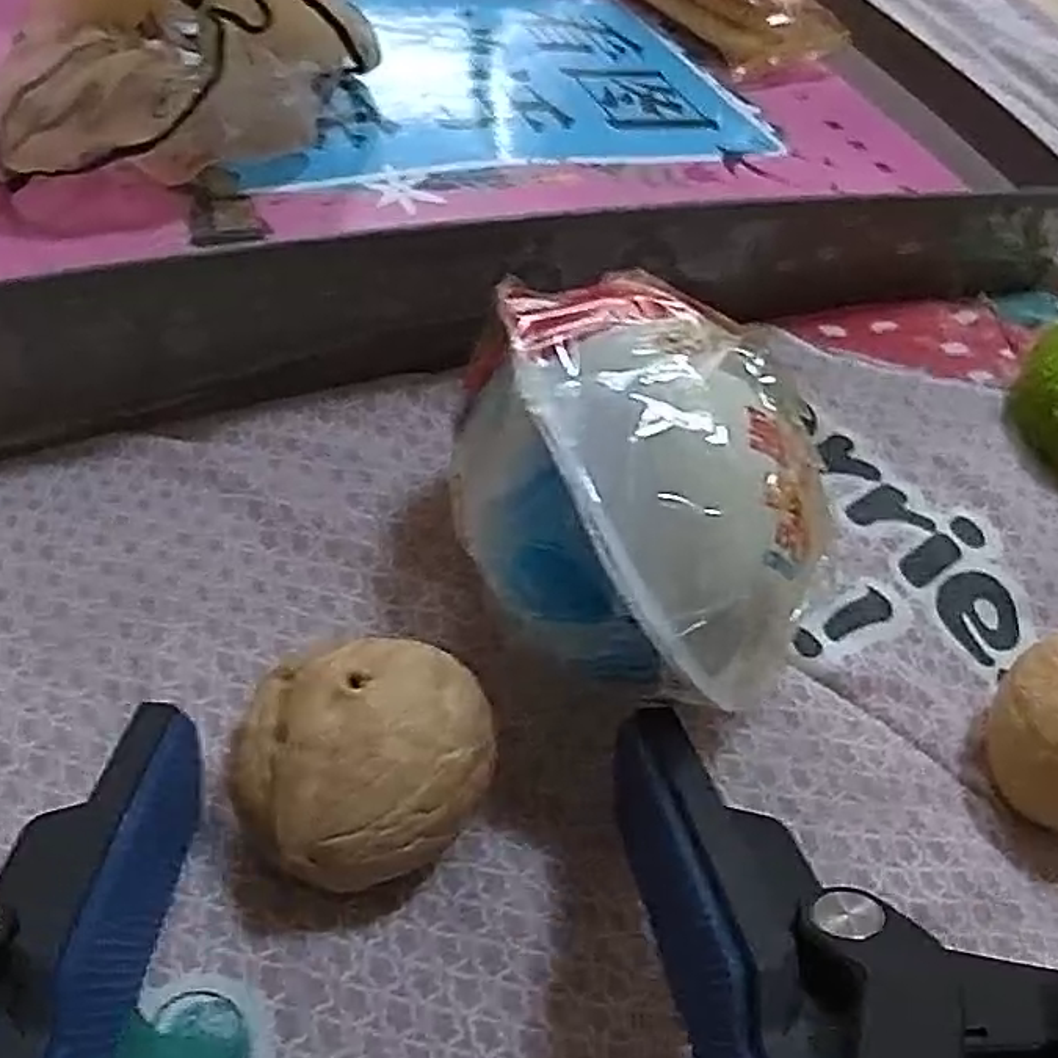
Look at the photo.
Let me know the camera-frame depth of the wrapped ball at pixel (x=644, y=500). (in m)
Depth: 0.112 meters.

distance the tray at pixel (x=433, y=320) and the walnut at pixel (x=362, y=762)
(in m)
My estimate is 0.096 meters.

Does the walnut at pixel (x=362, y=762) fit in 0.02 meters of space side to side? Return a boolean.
False

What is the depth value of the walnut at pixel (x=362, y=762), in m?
Roughly 0.105 meters.

